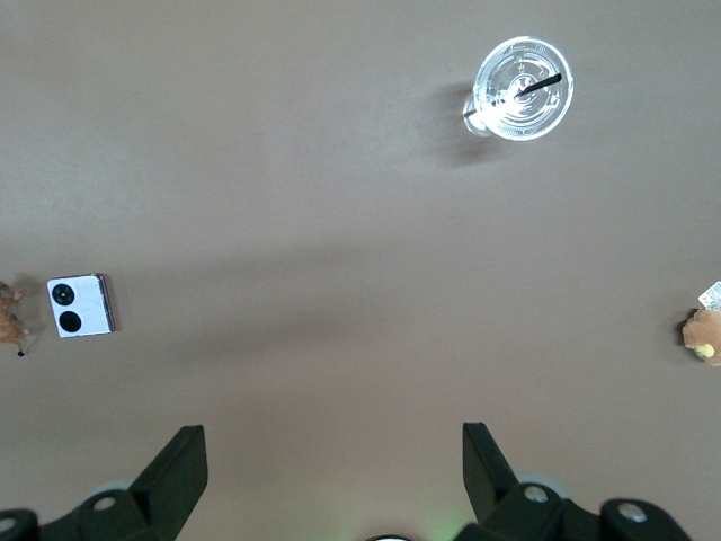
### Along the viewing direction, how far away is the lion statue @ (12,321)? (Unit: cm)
61.0 cm

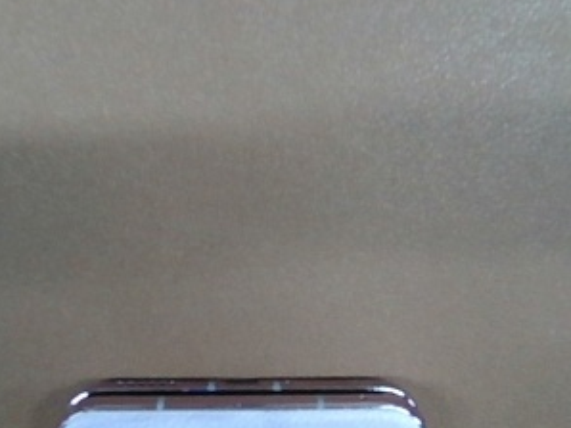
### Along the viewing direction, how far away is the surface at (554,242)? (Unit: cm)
15.5 cm

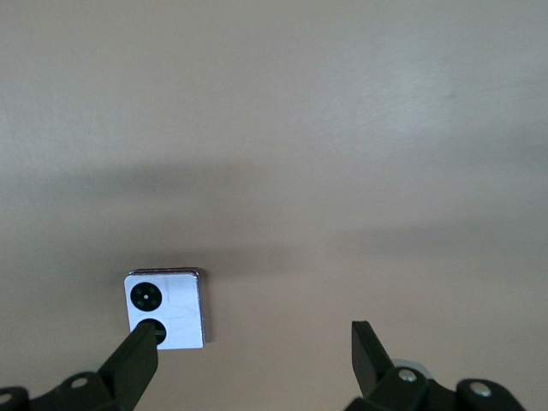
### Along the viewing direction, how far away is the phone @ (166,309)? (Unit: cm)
33.2 cm

